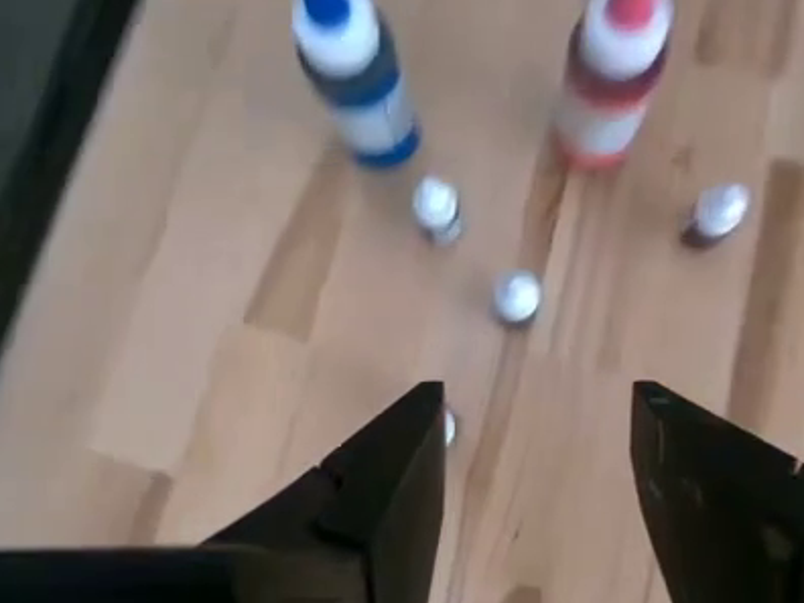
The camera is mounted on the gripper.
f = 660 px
Query: Would the claim 'the blue bottle at (346,51) sits to the left of the red-bodied bottle at (618,51) from the camera's view' be accurate? Return JSON.
Result: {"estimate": "yes"}
Query: If the red-bodied bottle at (618,51) were mistakenly moved to exactly where the blue bottle at (346,51) is, would it shift to the right or left? Return JSON.
Result: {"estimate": "left"}
